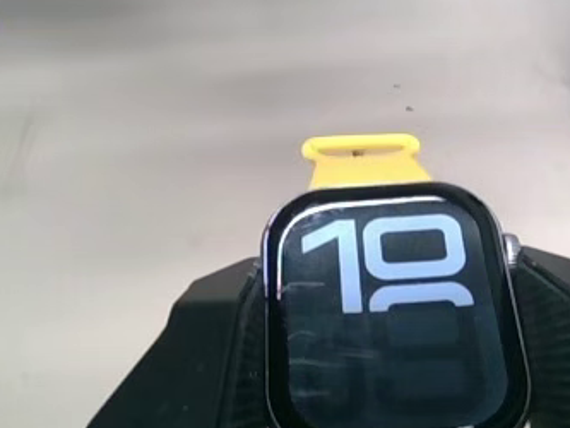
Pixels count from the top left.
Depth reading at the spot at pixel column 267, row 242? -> 10.0 centimeters.
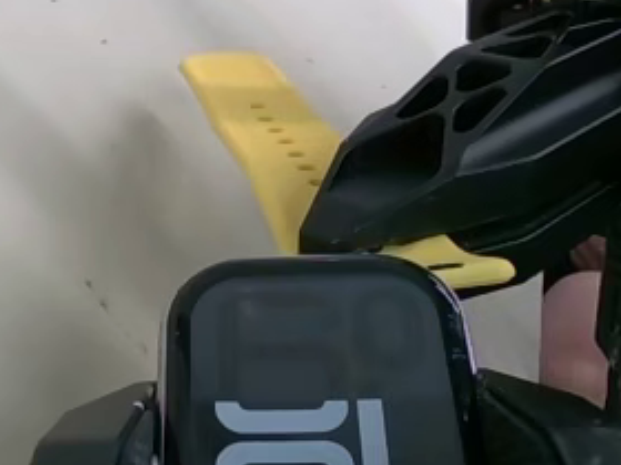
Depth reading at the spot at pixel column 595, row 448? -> 7.5 centimeters.
